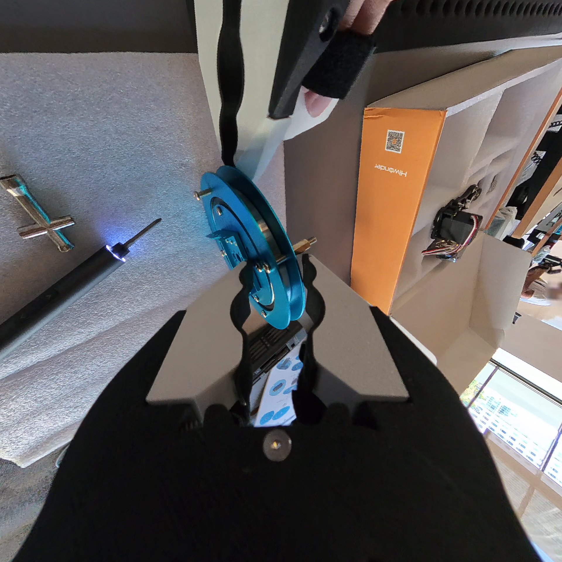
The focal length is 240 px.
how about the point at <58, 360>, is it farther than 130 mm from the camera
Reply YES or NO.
YES
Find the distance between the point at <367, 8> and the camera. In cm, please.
Approximately 9.1 cm.
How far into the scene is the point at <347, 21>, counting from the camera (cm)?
8.9 cm.
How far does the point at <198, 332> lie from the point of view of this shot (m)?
Around 0.083 m.
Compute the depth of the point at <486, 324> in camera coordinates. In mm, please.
Roughly 611 mm.
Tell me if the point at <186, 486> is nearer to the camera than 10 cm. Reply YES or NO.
YES
